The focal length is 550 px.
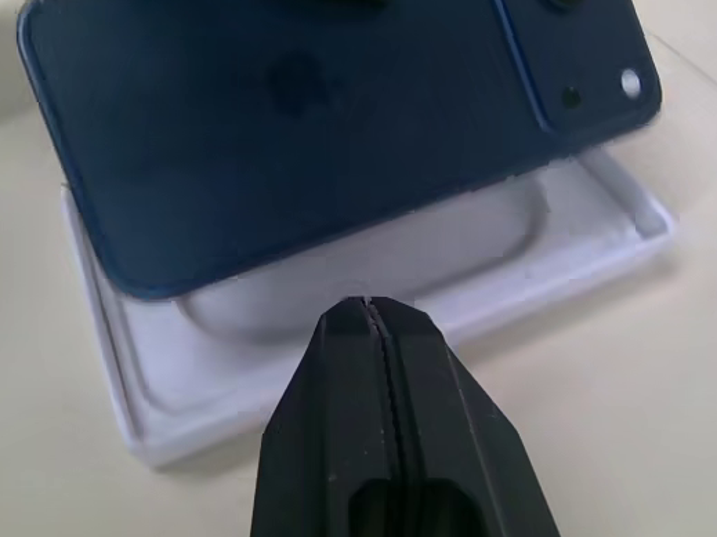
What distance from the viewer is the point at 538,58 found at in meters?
0.14

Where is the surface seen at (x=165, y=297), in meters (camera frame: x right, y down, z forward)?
(-0.045, 0.007, 0.123)

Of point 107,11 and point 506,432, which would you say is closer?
point 506,432

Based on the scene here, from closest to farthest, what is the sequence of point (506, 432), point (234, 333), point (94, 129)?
point (506, 432)
point (94, 129)
point (234, 333)

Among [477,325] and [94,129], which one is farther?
[477,325]

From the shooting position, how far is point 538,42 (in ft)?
0.47

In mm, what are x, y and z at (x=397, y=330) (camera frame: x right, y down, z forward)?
(5, 9, 79)

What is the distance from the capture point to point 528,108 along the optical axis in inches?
5.67

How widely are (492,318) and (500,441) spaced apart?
119 millimetres

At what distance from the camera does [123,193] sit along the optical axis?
4.66 inches

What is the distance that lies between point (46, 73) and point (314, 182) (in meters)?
0.07

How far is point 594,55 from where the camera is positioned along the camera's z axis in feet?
0.48

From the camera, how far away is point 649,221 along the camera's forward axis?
201 mm

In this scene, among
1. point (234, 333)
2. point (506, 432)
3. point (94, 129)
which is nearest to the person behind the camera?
point (506, 432)

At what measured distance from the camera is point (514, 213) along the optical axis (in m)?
0.20

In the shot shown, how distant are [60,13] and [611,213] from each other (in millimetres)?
187

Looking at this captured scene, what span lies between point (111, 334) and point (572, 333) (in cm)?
15.0

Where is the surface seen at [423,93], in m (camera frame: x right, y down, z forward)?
(0.016, -0.043, 0.136)

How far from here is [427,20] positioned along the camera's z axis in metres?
0.14

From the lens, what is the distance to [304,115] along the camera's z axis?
125 mm

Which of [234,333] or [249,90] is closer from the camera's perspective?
[249,90]

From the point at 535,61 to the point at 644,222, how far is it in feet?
0.29

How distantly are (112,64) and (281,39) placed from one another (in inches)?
1.53
